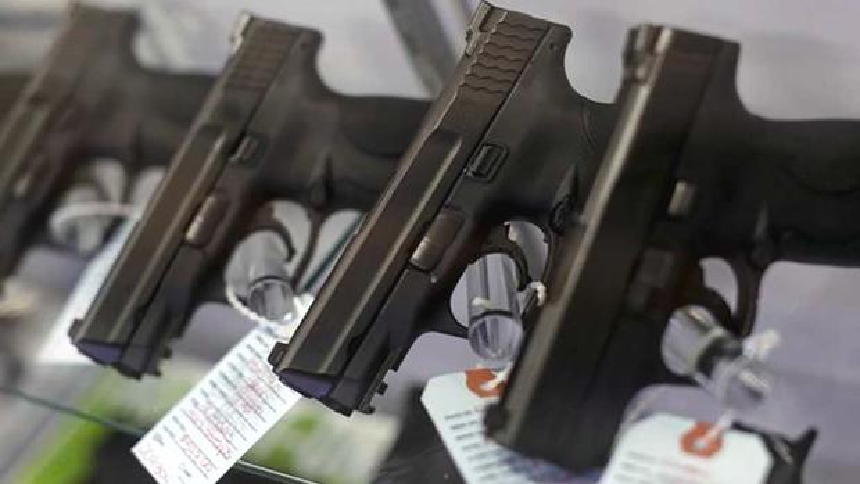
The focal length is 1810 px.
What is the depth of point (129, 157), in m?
0.936
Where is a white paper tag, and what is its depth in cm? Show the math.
Pixel: (82, 303)
Endpoints: (50, 364), (128, 219)
Apparent size = sqrt((128 - 50)**2 + (364 - 219)**2) = 165 px
Real size ~ 8.4 cm
Depth = focal length * real size / apparent size = 1810 * 8.4 / 165 = 92.1 cm
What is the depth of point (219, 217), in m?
0.835
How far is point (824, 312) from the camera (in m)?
0.834
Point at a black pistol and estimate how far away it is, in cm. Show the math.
Pixel: (240, 186)
Endpoints: (90, 355), (332, 92)
Apparent size = sqrt((332 - 90)**2 + (355 - 92)**2) = 357 px
Real size ~ 16.6 cm
Depth = focal length * real size / apparent size = 1810 * 16.6 / 357 = 84.2 cm
